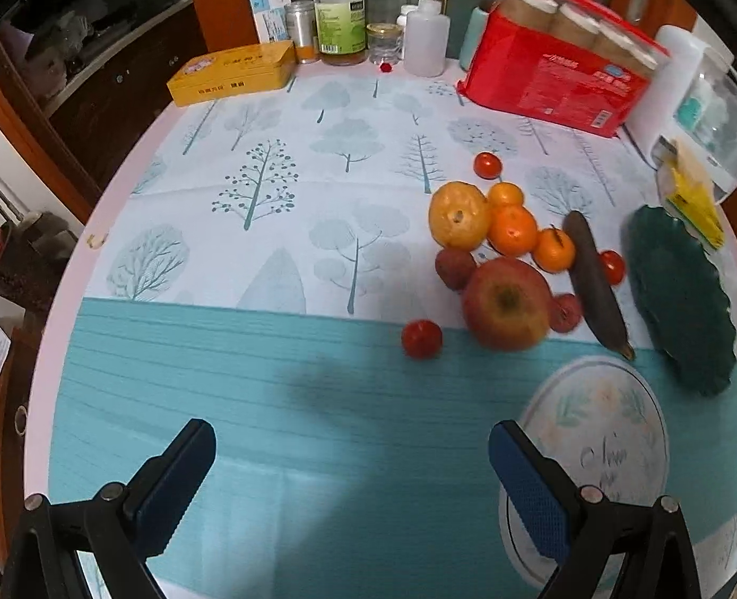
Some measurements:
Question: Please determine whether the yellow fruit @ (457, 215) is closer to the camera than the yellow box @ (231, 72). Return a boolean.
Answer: True

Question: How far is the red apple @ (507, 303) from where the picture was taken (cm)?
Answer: 19.2

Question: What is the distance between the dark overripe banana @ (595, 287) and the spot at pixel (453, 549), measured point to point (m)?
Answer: 0.235

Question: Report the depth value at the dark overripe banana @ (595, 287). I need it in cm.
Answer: 23.2

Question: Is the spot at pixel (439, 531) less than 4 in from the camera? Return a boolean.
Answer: False

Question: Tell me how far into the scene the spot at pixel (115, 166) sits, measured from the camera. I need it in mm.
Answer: 939

